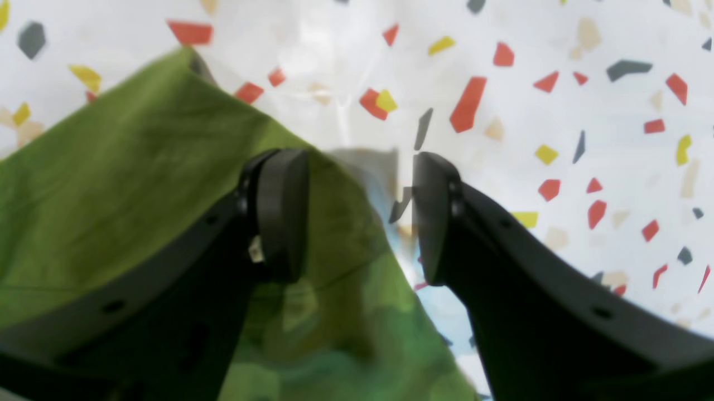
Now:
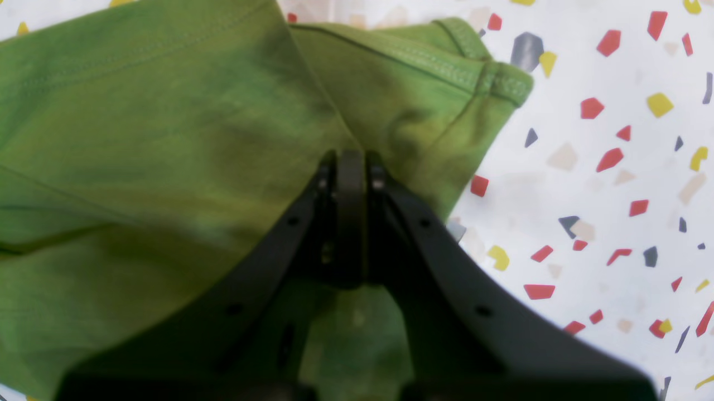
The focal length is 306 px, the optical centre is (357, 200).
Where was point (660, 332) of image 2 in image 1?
out of view
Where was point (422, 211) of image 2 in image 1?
on the gripper
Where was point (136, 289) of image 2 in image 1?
out of view
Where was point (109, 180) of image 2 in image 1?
out of view
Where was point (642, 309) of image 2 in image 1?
out of view
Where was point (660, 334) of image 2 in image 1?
out of view
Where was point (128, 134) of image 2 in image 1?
out of view
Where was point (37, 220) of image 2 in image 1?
out of view
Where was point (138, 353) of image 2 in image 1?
on the gripper
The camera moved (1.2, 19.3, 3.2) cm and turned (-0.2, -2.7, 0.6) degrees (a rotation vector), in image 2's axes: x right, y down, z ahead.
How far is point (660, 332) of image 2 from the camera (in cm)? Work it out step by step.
In image 1: out of view, so can't triangulate
Depth ≈ 15.0 cm
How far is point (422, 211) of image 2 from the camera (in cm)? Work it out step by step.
In image 1: it moves with the camera, so can't triangulate
Depth ≈ 8.7 cm
